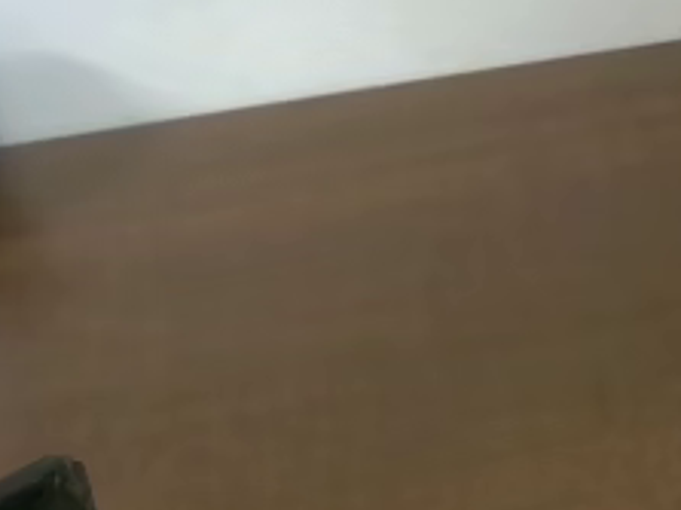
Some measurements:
Would you say the point at (358, 270) lies more than 40in from where the camera is? Yes or no? Answer: No.
Please report the distance between the lens and the point at (316, 105). Answer: 24.8in.
Distance, the point at (44, 239) to the point at (395, 71)? Answer: Best guess: 8.9in.
Pick the farther one: the point at (184, 87) or the point at (407, 441). Answer: Probably the point at (184, 87).
